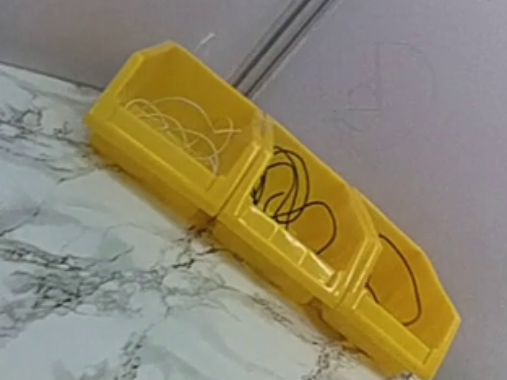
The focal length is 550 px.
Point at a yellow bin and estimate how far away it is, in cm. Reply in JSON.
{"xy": [184, 99], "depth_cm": 53.6}
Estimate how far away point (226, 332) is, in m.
0.345
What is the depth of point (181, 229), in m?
0.410
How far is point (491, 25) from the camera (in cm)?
54.7
